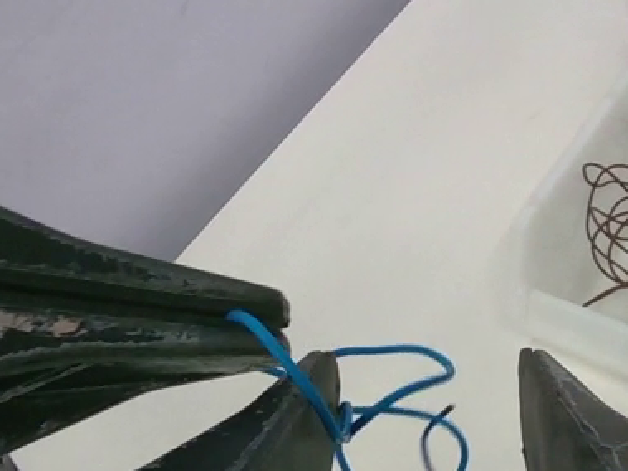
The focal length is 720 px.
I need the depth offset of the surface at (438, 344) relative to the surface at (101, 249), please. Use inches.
14 in

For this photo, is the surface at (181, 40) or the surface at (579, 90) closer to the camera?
the surface at (579, 90)

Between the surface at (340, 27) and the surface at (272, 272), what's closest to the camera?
the surface at (272, 272)

